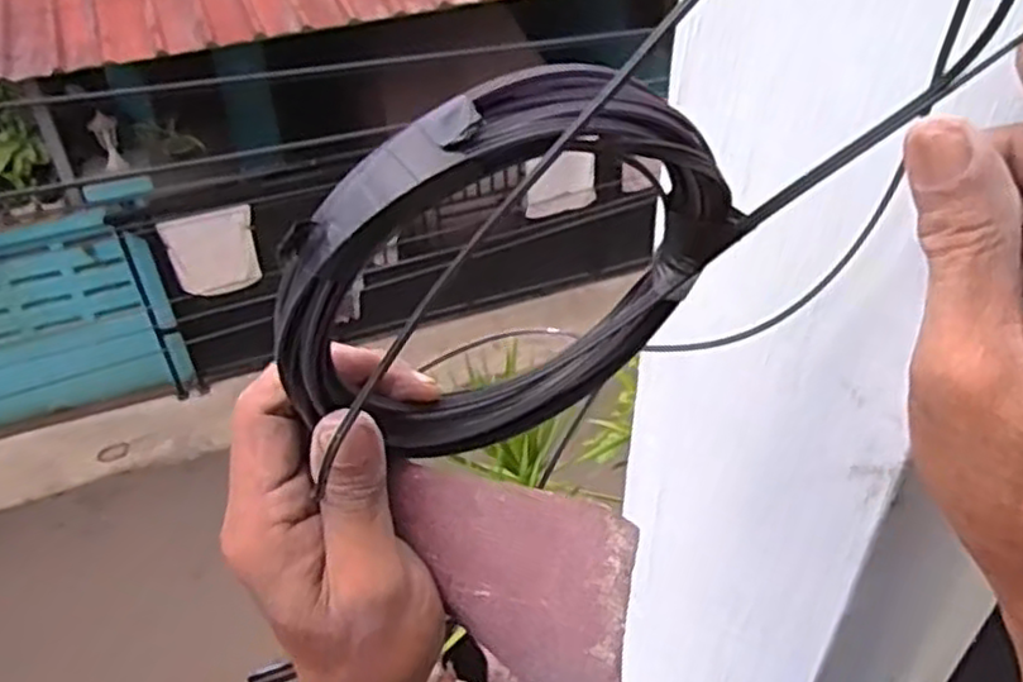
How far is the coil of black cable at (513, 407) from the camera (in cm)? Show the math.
Endpoints: (300, 417), (694, 124)
Physical span: about 16.1 cm
Span in pixels = sqrt((694 - 300)^2 + (417 - 124)^2) = 491 px
Focal length: about 850 px
Depth = focal length * physical span / span in pixels = 850 * 16.1 / 491 = 27.9 cm
